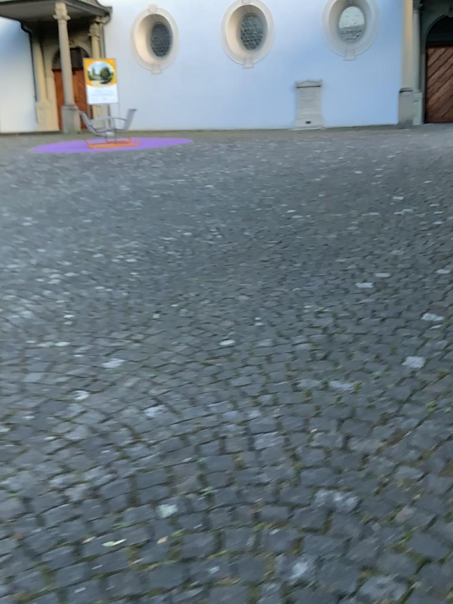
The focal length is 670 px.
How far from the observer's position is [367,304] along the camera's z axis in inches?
147

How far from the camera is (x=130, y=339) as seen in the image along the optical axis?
342cm

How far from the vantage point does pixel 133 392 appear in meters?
2.81

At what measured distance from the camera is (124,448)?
2.37 metres

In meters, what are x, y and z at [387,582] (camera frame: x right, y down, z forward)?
(0.39, 0.69, 1.69)

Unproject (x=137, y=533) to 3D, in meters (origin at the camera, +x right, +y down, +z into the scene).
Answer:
(-0.25, 0.64, 1.91)

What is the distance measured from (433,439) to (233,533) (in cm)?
83

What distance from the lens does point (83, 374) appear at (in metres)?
3.02

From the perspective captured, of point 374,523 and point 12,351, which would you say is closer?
point 374,523

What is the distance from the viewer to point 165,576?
5.69 feet

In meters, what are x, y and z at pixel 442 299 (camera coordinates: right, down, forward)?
(1.19, -0.02, 3.68)

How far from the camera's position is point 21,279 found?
4662 mm

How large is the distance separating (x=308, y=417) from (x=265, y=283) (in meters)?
1.84

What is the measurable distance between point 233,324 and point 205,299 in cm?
51

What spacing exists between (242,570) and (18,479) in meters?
0.87

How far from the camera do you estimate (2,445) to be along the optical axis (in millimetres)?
2429

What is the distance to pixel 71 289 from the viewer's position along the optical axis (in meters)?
4.37

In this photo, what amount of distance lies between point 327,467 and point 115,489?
679mm

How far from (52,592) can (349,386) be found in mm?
1457
